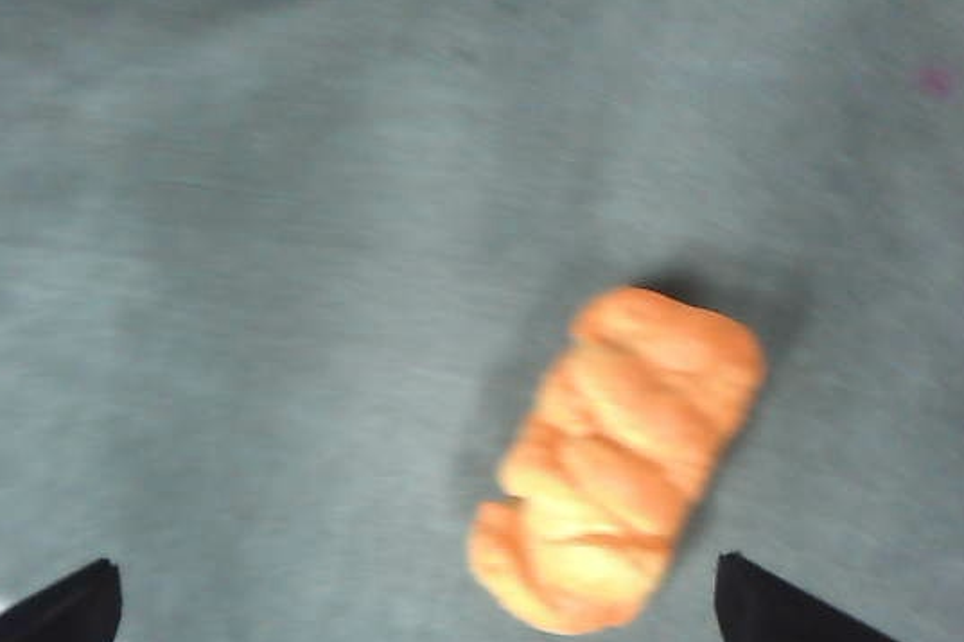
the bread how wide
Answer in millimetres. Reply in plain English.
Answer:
Somewhere near 56 mm.
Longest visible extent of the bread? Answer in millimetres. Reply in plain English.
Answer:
It's 105 mm long.
